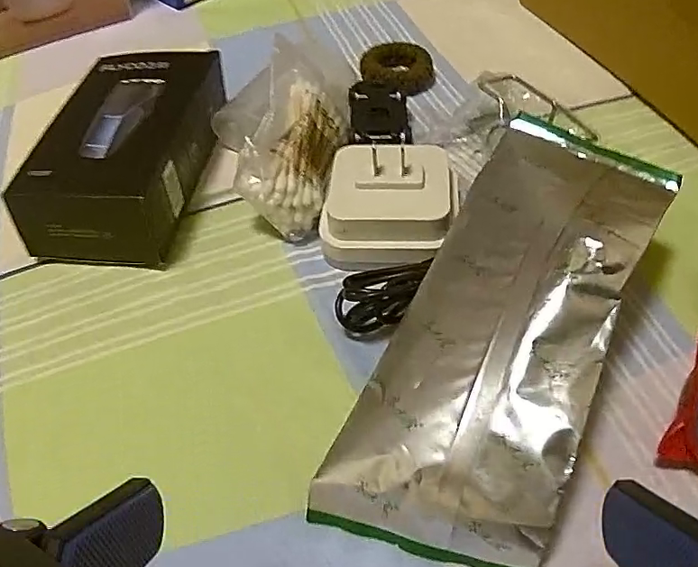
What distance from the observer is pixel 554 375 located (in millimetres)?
208

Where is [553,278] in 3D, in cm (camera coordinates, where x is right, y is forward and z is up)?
(6.9, 22.0, 0.2)

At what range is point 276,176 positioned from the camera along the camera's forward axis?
1.001ft

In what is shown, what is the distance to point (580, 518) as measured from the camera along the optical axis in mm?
220

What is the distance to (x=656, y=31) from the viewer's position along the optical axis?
354 mm

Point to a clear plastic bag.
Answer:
(493, 113)

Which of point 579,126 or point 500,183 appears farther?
point 579,126

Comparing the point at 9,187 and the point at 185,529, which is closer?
the point at 185,529

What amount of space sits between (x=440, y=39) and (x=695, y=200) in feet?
0.684

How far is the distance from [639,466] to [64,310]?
26.2 cm

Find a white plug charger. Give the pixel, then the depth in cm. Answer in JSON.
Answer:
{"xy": [390, 203], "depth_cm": 29.8}

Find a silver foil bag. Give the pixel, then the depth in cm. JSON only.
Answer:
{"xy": [493, 347], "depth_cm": 21.8}

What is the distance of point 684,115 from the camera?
361mm

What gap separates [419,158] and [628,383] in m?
0.141

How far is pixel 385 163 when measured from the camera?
0.310 metres

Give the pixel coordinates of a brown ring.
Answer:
(399, 68)

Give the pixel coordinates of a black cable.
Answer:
(376, 302)

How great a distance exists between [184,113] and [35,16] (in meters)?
0.241

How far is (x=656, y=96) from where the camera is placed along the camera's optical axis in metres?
0.378

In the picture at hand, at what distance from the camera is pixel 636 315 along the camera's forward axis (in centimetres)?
28.0

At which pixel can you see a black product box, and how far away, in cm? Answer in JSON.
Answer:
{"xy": [123, 158], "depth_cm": 30.2}

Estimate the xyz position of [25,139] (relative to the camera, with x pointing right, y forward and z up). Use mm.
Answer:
(-209, 394, 95)

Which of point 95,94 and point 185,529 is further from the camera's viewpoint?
point 95,94
